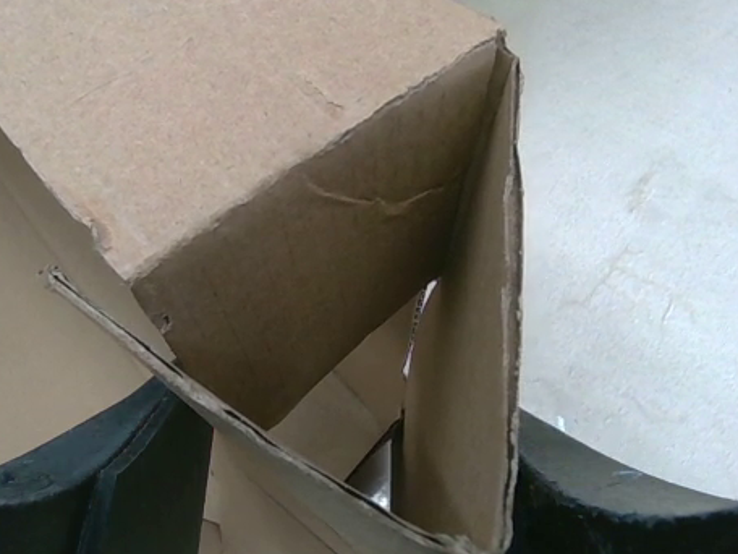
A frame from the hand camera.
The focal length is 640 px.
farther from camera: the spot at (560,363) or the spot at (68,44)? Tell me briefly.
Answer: That would be the spot at (560,363).
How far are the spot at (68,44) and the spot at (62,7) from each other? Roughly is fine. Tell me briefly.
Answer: About 8 millimetres, straight-line.
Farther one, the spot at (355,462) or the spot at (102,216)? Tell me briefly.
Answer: The spot at (355,462) sits farther back.
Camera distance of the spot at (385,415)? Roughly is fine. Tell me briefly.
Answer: Roughly 242 millimetres.
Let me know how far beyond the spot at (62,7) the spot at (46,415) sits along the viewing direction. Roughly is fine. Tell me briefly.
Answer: Something like 160 millimetres.
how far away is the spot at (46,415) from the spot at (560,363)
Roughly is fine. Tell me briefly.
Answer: Around 206 millimetres.
